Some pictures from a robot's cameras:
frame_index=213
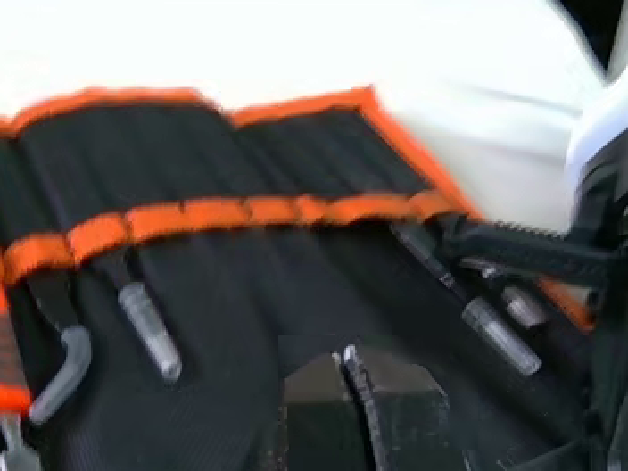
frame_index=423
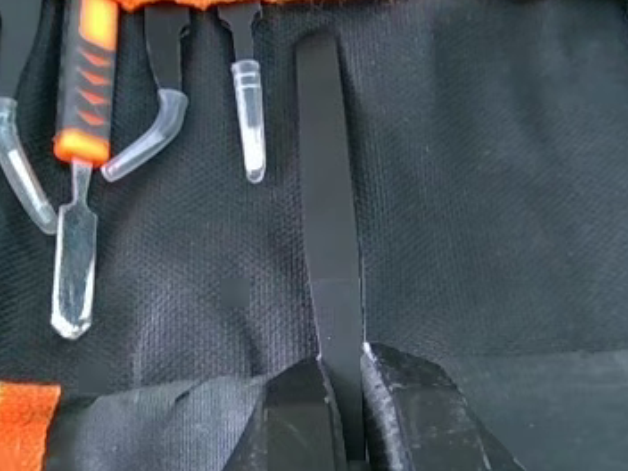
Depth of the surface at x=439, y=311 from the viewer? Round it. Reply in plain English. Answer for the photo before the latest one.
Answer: It's about 7 inches away.
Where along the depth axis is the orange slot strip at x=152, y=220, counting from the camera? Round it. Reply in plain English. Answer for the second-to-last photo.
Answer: Its depth is about 7 inches.
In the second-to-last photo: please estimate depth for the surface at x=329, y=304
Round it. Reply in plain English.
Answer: 7 inches or so.
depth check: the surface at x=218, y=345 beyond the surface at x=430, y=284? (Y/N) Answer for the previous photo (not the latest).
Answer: N
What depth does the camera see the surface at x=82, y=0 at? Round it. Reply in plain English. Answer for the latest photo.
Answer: The surface at x=82, y=0 sits about 6 inches away.
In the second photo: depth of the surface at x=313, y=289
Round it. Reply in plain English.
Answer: 4 inches, roughly.
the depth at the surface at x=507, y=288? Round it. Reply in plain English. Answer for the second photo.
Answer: Looks like 5 inches.
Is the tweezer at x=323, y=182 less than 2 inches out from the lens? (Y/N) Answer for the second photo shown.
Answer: N
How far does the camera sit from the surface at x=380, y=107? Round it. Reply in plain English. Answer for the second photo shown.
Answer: The surface at x=380, y=107 sits about 6 inches away.
